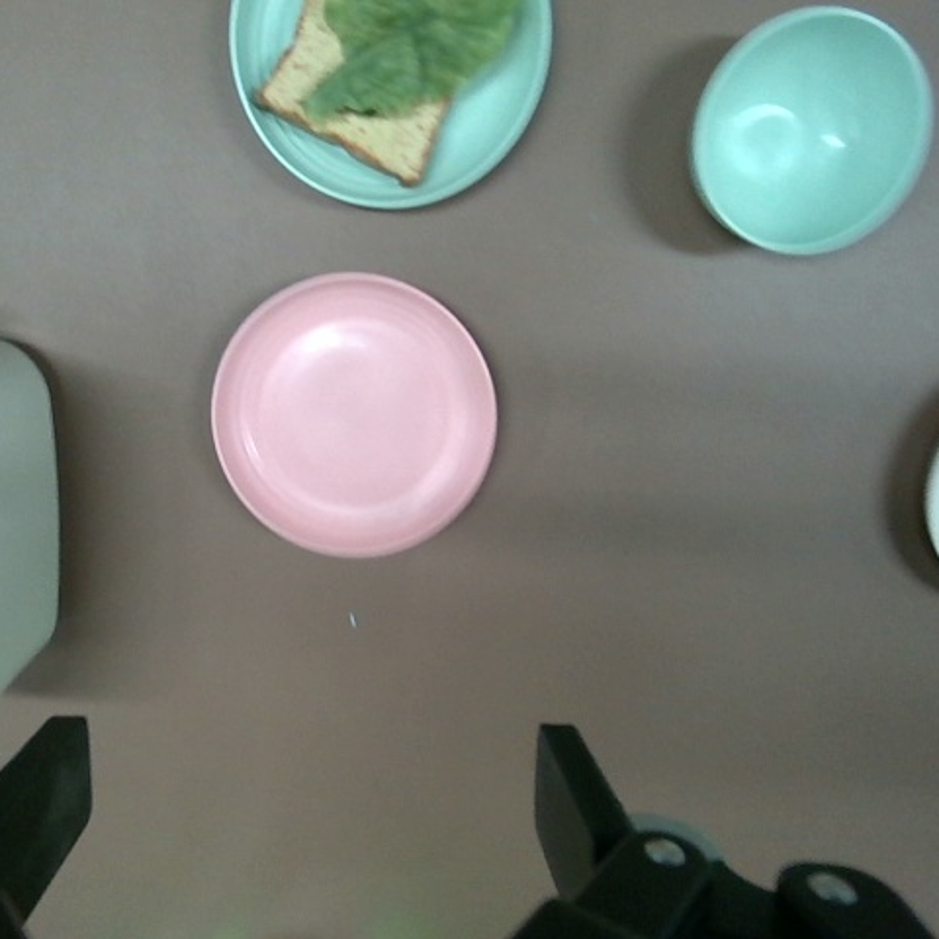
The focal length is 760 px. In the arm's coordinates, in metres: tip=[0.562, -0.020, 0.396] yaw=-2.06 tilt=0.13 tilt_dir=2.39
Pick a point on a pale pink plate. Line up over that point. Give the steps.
Pale pink plate: pixel (357, 413)
Spot straight below the gripper: (365, 448)
Gap right in the image ≈ -0.006 m
Gap up in the image ≈ 0.025 m
Image right, in the arm's axes = (cos(yaw), sin(yaw)) = (cos(-2.06), sin(-2.06)) = (-0.470, -0.883)
Image up, in the arm's axes = (-sin(yaw), cos(yaw)) = (0.883, -0.470)
Move = gap right × image right + gap up × image up = -0.006 × (-0.470, -0.883) + 0.025 × (0.883, -0.470) = (0.025, -0.006) m
Goal = tip + move = (0.562, -0.020) + (0.025, -0.006) = (0.587, -0.026) m
Length of the move = √(0.025² + (-0.006)²) = 0.026 m
Lined up before moving (within 0.02 m)? 0.026 ≥ 0.02, so no
